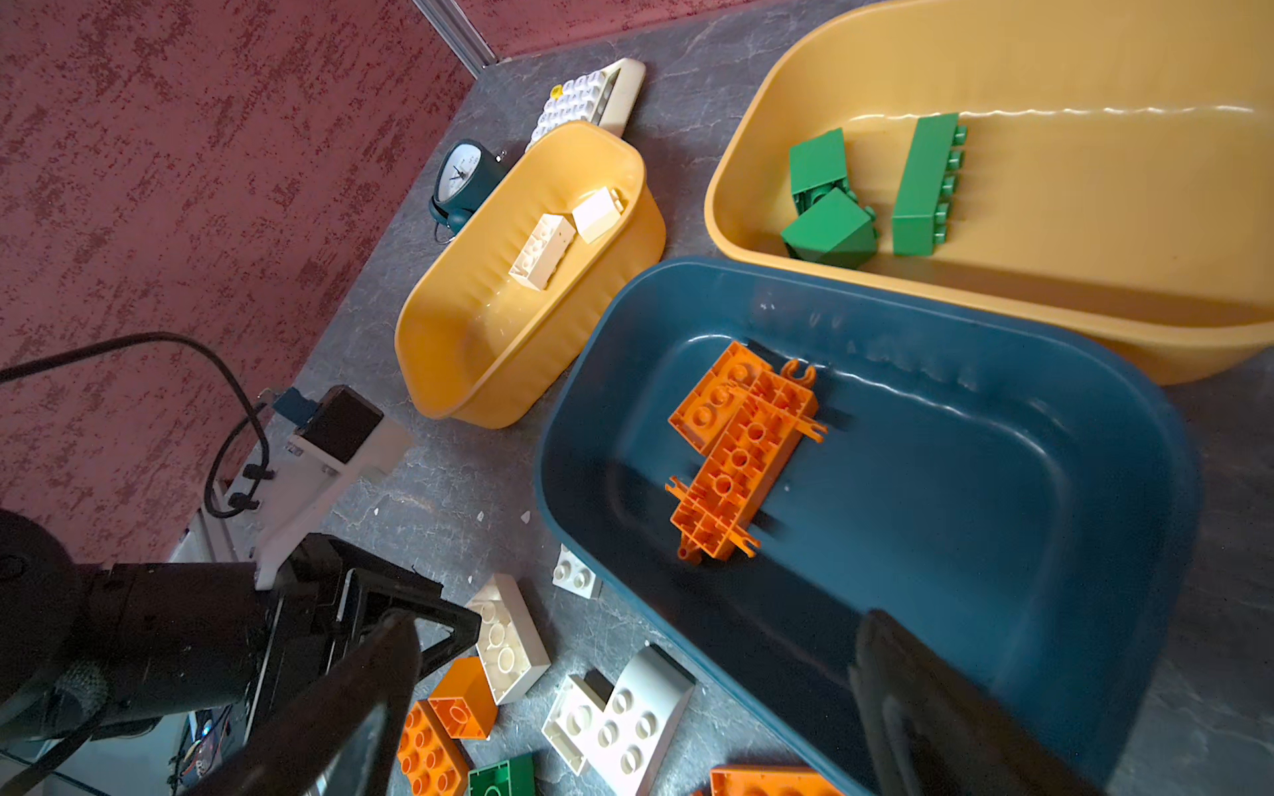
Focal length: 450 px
**In standard pixel coordinates, does the white block at column 511, row 648 have a larger x-coordinate than the green brick at column 922, row 205? Format: JSON**
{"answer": "no"}

**Explaining to a person looking back at the camera: is the orange brick at column 462, row 700 on their left or right relative to the green brick at column 922, row 205? Format: JSON**
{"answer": "right"}

**After a quarter turn clockwise of the image, which of the white block at column 511, row 648 or the green brick at column 922, row 205 lies closer to the right edge? Format: JSON**
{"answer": "the green brick"}

